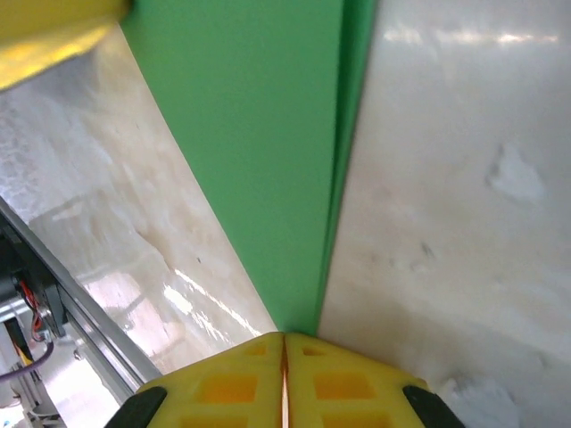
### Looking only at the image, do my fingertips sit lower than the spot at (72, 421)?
No.

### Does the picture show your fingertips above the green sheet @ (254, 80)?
No.

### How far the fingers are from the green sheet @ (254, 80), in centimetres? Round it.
I'd put it at 7 centimetres.

